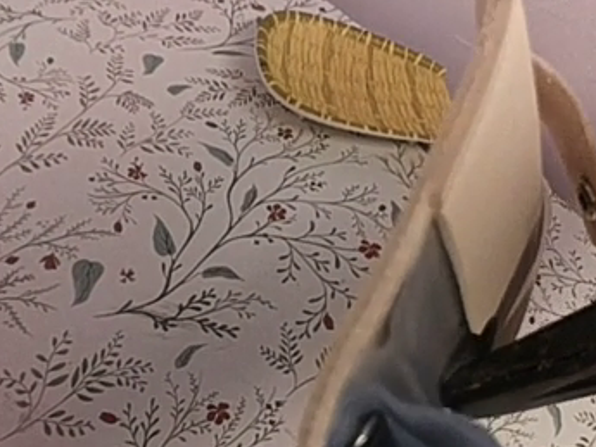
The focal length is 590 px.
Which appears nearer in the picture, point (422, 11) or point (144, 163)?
point (144, 163)

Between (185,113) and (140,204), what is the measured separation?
106 millimetres

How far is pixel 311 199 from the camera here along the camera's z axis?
454mm

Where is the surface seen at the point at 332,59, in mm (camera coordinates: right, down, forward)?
(32, -163, 571)

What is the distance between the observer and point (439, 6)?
66.2cm

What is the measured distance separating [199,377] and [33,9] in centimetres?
37.8

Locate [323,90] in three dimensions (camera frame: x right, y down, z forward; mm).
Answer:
(22, -124, 542)

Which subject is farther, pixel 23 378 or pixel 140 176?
pixel 140 176

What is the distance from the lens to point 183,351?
33.8 cm

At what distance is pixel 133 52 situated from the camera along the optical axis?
0.49 meters

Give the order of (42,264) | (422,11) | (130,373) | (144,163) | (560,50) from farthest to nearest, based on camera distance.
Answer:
(422,11)
(560,50)
(144,163)
(42,264)
(130,373)

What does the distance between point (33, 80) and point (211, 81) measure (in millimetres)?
153

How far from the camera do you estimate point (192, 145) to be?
1.466 feet

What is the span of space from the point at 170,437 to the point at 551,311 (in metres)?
0.34

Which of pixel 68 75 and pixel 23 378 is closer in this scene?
pixel 23 378

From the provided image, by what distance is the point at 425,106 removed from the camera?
0.56m

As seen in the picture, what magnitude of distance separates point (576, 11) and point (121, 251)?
51.3cm

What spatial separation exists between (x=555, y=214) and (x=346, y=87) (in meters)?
0.25

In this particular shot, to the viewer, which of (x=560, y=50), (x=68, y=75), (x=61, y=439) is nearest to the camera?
(x=61, y=439)

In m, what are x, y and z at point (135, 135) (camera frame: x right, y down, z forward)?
(-0.123, -0.067, 0.433)

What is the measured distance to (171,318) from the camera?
34.8 cm

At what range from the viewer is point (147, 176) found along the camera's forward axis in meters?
0.41

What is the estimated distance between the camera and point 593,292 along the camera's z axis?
51.1 cm
